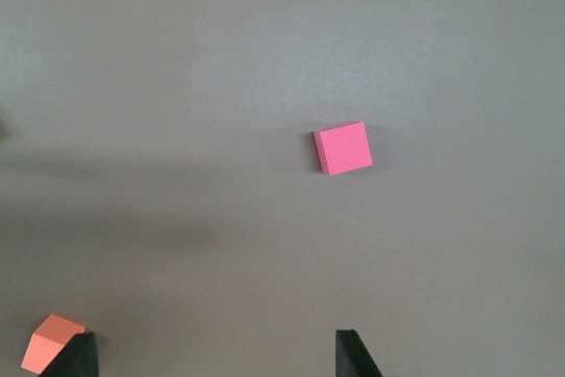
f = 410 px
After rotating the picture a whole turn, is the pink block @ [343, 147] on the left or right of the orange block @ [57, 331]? Right.
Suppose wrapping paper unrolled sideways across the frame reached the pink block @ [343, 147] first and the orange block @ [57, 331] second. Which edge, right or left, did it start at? Right.
